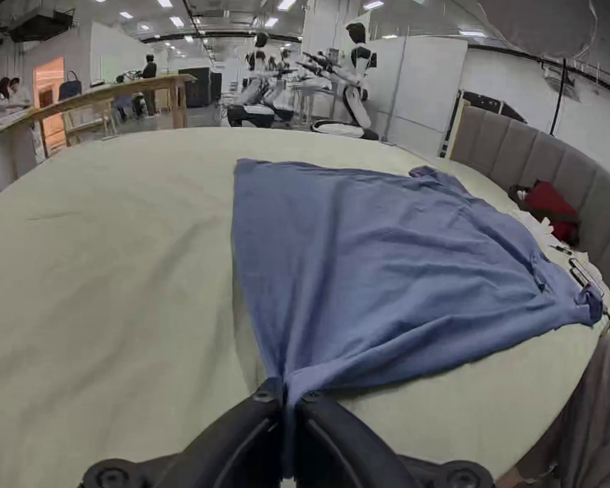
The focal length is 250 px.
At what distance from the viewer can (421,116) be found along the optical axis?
2.641 m

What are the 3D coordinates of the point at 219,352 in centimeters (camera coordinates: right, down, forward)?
(-5.6, 7.1, 14.4)

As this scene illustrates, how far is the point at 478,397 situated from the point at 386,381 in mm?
90

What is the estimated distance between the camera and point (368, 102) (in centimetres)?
344.2

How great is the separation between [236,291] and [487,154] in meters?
1.328

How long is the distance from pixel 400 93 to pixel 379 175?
10.626ft

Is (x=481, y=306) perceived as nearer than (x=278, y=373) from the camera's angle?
No

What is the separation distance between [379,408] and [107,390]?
0.566 feet

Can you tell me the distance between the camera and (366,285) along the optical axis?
205 mm

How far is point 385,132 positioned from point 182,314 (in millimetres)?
3774

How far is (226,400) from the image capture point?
118mm

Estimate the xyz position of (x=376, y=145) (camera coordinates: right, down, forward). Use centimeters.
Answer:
(30.8, -42.3, 98.1)

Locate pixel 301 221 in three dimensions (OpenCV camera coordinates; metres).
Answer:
(-0.004, -0.024, 0.270)

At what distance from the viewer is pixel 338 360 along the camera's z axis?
13.6cm

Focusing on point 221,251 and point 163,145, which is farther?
point 163,145

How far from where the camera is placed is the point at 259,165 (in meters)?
0.447

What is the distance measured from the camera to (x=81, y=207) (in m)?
0.281

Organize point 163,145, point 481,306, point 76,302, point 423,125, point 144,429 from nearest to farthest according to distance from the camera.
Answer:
point 144,429 < point 76,302 < point 481,306 < point 163,145 < point 423,125

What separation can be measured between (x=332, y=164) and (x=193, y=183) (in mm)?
324

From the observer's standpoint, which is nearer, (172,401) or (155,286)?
(172,401)

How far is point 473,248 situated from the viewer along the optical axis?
308mm

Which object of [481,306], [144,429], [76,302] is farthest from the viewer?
[481,306]

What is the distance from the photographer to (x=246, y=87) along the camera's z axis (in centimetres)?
324.0
